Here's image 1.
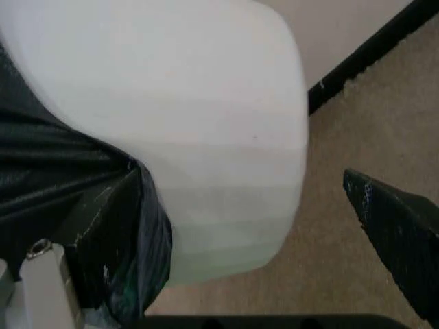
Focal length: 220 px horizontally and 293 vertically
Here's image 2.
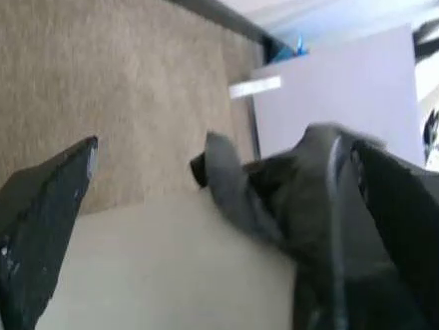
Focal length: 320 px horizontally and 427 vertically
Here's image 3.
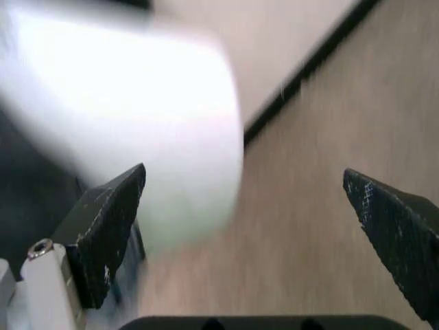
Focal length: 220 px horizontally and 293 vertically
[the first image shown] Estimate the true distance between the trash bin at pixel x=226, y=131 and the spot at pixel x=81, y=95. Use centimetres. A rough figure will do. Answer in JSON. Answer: {"answer_cm": 8}
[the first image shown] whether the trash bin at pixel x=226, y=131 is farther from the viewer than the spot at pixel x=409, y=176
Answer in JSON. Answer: {"answer": false}
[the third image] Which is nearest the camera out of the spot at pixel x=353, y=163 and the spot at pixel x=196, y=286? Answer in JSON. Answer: {"answer": "spot at pixel x=353, y=163"}
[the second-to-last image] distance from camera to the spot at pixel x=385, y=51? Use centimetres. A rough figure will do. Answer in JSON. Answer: {"answer_cm": 80}
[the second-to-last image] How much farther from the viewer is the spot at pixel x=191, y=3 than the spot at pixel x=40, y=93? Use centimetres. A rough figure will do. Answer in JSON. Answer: {"answer_cm": 31}
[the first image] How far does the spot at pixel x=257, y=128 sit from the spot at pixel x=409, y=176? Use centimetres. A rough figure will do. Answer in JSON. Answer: {"answer_cm": 42}
